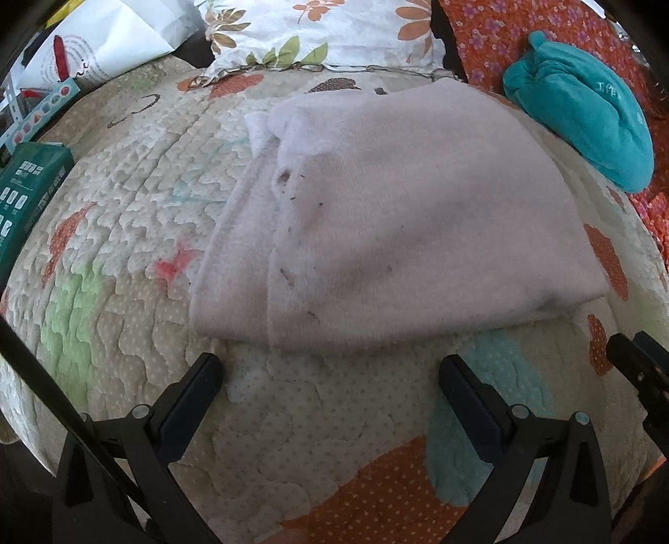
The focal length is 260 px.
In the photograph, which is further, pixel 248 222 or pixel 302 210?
pixel 248 222

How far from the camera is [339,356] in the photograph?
109 millimetres

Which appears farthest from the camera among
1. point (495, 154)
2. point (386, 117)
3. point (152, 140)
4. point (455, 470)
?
point (152, 140)

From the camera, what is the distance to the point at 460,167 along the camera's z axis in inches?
3.91

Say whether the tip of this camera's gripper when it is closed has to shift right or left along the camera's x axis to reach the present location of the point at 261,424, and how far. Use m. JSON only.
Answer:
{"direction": "left", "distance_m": 0.028}

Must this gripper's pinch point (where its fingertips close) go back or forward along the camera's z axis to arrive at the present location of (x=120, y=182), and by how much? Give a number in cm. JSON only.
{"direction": "forward", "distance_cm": 4.0}

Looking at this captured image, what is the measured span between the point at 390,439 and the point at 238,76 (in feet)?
1.568

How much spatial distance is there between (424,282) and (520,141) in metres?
0.125

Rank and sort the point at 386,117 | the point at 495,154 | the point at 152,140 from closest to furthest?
1. the point at 495,154
2. the point at 386,117
3. the point at 152,140

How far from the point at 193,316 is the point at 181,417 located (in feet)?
0.149

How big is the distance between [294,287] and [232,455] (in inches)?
3.08

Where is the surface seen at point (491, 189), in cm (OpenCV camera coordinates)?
(7.6, -4.3, 9.9)

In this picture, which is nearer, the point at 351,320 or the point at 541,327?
the point at 351,320

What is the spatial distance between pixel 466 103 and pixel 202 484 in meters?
0.280

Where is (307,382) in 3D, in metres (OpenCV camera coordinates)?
(-0.010, 0.043, 0.102)

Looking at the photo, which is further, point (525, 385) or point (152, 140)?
point (152, 140)

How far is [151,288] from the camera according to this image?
0.121m

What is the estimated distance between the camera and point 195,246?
5.47 inches

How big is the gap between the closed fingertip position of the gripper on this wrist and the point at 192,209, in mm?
132

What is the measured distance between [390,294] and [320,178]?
2.17 inches

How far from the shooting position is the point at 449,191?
97mm

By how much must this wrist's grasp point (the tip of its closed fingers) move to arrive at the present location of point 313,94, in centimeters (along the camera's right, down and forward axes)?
(-1.5, -20.0, 5.4)

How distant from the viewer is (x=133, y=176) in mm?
178

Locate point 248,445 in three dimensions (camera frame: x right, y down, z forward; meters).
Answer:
(-0.034, 0.069, 0.088)

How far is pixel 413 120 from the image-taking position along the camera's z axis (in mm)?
118

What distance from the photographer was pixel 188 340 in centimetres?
10.8

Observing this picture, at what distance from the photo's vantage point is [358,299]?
8.7 centimetres
